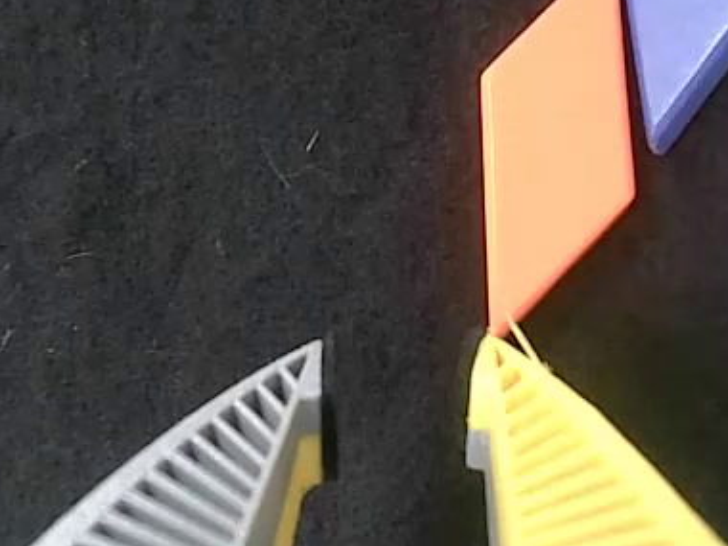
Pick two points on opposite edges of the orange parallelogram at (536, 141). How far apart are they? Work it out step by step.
Real size ≈ 2.6 cm
Endpoints: (482, 144), (631, 138)
Size in pixels = √((631 − 482)² + (144 − 138)²) = 149 px
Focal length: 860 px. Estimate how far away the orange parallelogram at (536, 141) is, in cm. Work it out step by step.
Distance from the camera = focal length × real size / size in pixels = 860 × 2.6 / 149 = 15.0 cm
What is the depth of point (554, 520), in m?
0.095
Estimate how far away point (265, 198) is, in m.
0.160
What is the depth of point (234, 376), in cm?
15.2
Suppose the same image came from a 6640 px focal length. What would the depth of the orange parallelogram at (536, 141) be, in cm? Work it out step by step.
Distance from the camera = focal length × real size / size in pixels = 6640 × 2.6 / 149 = 115.9 cm
